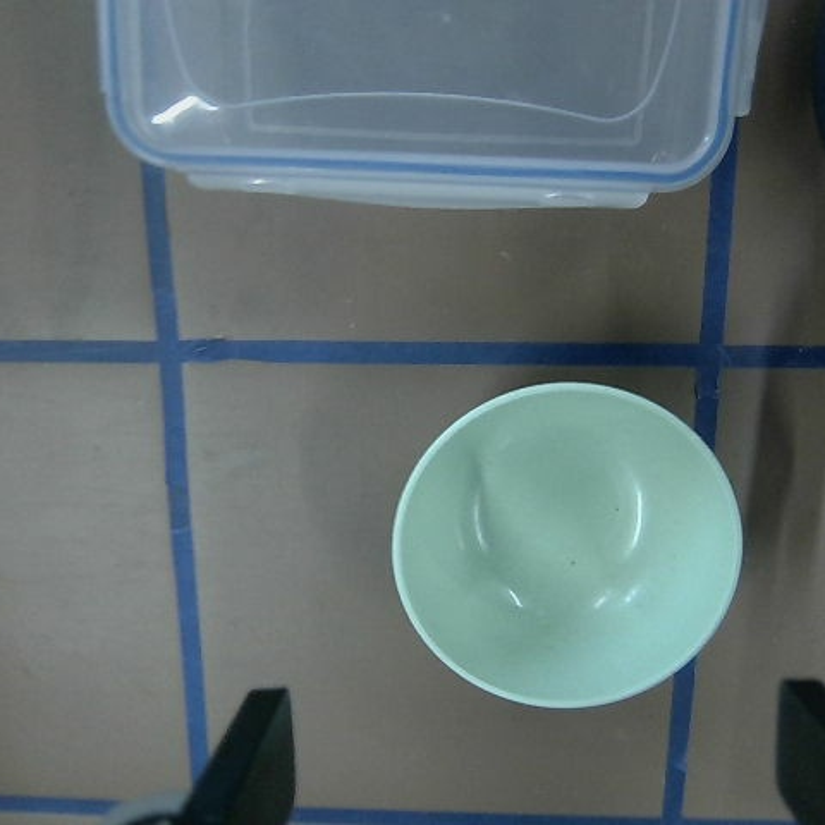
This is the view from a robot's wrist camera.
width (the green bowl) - 13.3 cm.
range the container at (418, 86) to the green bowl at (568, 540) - 20.4 cm.
